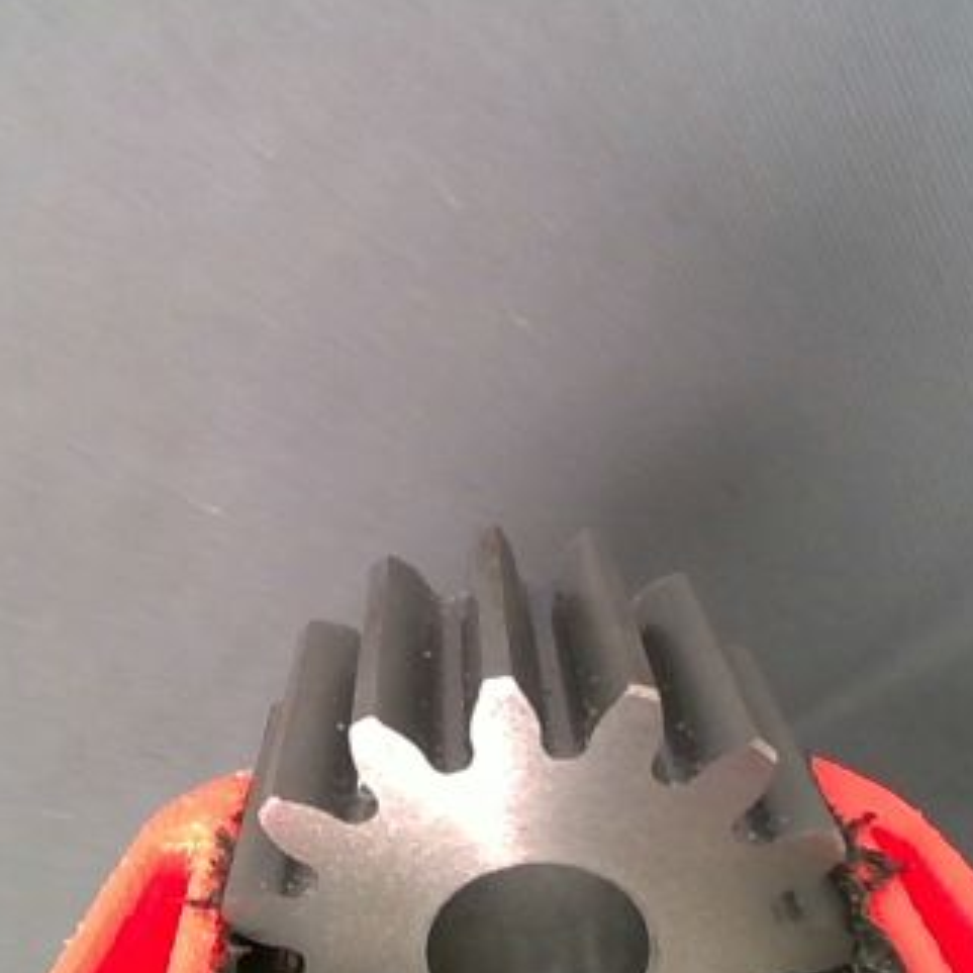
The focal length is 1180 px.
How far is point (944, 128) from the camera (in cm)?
15.6
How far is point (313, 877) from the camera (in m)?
0.077
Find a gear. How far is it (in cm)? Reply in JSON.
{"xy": [544, 844], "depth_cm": 7.5}
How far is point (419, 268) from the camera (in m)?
0.166
